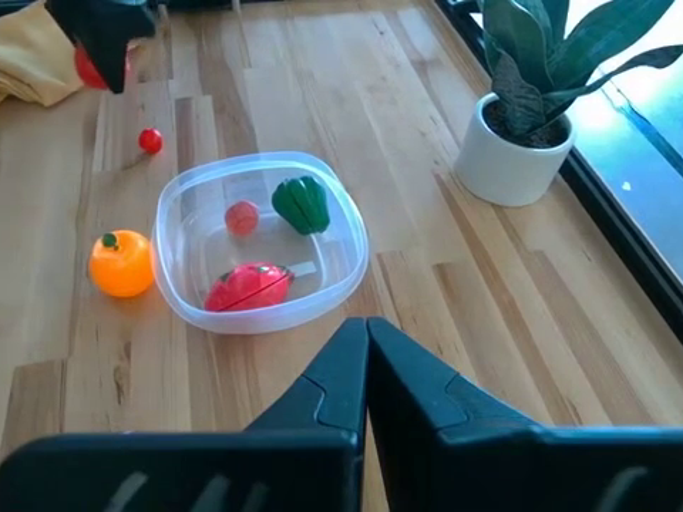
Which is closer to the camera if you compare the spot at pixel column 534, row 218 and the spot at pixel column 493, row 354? The spot at pixel column 493, row 354
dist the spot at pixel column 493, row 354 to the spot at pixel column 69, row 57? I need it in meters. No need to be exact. About 0.59 meters
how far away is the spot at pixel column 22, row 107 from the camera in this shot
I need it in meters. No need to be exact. About 0.52 meters
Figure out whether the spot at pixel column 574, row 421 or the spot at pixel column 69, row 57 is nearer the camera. The spot at pixel column 574, row 421
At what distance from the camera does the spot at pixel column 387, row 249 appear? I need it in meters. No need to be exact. About 0.44 meters
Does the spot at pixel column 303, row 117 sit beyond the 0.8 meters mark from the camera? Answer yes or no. No
